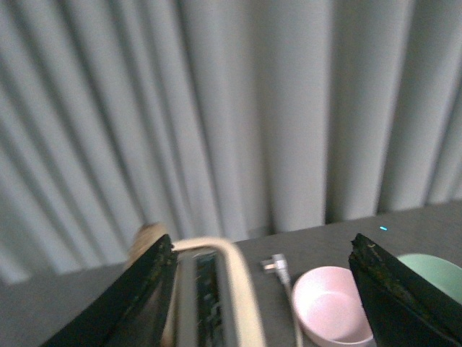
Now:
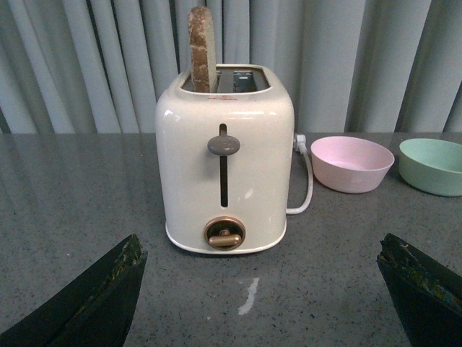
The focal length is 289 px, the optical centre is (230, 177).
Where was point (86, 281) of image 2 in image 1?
on the gripper
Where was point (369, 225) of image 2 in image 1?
out of view
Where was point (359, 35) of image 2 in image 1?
[324, 138]
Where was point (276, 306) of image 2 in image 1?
out of view
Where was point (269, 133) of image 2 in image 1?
out of view
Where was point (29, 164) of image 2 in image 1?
out of view
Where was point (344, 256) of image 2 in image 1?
out of view
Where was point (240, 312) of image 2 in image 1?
out of view
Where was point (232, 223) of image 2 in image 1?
out of view
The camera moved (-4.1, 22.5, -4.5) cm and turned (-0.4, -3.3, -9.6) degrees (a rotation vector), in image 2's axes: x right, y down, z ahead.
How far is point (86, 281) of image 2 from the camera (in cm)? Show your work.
In image 1: it moves with the camera, so can't triangulate
Estimated depth ≈ 7.3 cm
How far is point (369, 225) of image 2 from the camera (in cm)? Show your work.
In image 1: out of view, so can't triangulate
Estimated depth ≈ 35.1 cm
